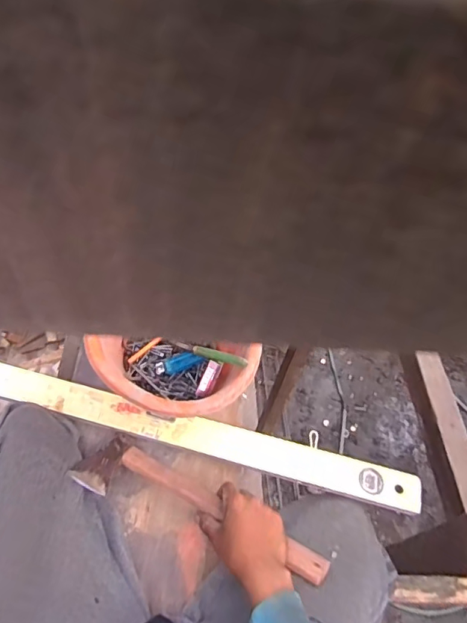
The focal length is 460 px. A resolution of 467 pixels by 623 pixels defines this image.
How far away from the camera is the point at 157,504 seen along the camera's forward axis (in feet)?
2.327

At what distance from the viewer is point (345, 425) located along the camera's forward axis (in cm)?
283.3

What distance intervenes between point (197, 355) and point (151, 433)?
13.3 cm

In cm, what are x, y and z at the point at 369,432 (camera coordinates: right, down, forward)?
(76.5, 65.6, 280.6)

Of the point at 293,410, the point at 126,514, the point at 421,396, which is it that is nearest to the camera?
the point at 126,514

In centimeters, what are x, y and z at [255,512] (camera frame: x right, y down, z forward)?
(2.5, 23.7, 61.2)

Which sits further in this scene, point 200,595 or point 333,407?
point 333,407

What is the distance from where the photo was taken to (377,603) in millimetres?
669

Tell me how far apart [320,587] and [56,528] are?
32.1 centimetres

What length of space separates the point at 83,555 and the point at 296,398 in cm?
233.2

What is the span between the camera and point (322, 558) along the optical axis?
630 millimetres

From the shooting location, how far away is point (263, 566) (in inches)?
22.06

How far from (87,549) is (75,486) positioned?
7.3 cm

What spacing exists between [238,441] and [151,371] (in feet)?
0.568

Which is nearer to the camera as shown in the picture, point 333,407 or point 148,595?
point 148,595

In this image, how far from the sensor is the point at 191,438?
29.00 inches

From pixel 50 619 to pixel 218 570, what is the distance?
222 millimetres

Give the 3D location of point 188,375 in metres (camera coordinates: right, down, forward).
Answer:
(-0.075, 0.097, 0.762)

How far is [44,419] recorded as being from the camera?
0.669m

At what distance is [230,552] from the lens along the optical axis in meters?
0.593

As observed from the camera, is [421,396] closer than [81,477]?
No

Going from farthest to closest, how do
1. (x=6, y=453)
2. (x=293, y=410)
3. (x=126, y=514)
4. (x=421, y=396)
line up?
(x=293, y=410) → (x=421, y=396) → (x=126, y=514) → (x=6, y=453)

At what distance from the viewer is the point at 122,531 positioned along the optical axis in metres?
0.680
